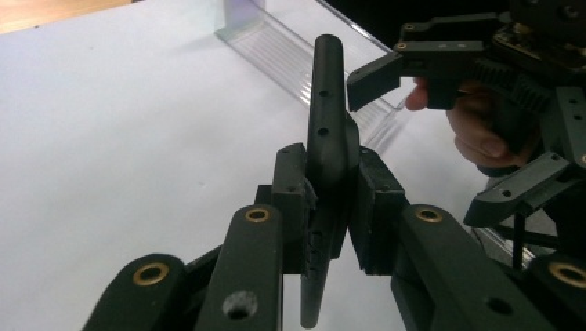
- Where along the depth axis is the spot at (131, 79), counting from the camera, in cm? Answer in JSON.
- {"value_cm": 31.1}
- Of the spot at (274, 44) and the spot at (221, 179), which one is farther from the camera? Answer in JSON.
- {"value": "spot at (274, 44)"}
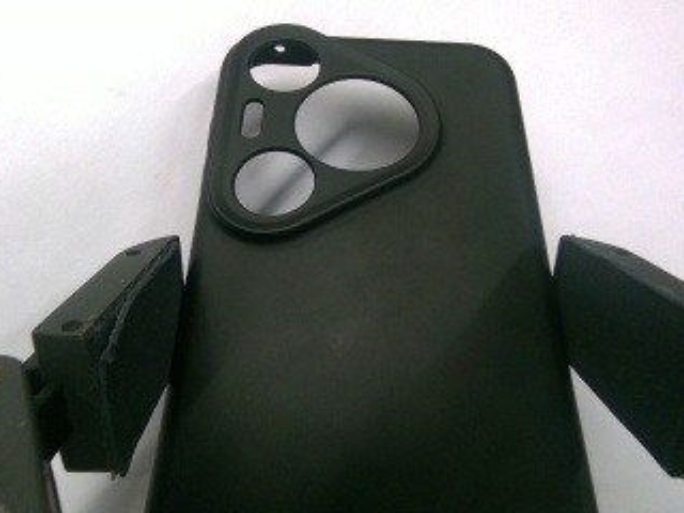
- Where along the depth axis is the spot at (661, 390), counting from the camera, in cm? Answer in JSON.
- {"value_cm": 7.1}
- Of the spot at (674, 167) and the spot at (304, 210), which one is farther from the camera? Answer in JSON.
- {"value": "spot at (674, 167)"}
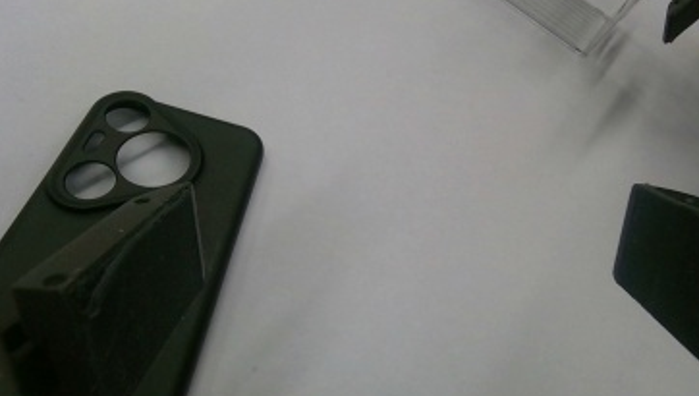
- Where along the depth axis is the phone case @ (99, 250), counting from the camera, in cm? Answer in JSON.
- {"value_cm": 6.4}
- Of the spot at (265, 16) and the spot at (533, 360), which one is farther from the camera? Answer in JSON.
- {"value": "spot at (265, 16)"}
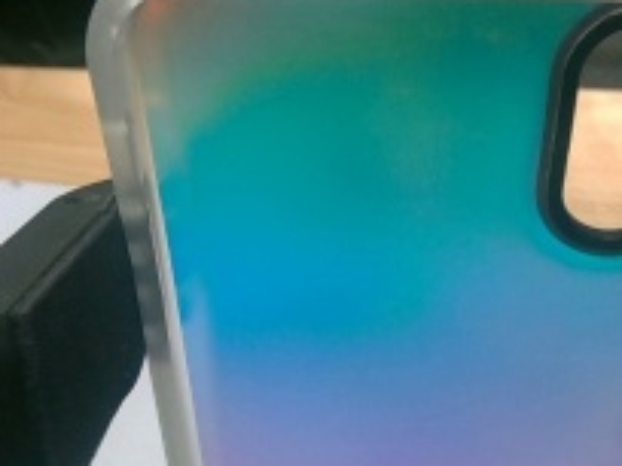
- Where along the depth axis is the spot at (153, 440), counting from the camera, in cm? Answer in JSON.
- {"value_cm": 21.4}
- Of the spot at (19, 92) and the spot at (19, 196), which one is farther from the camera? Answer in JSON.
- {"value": "spot at (19, 92)"}
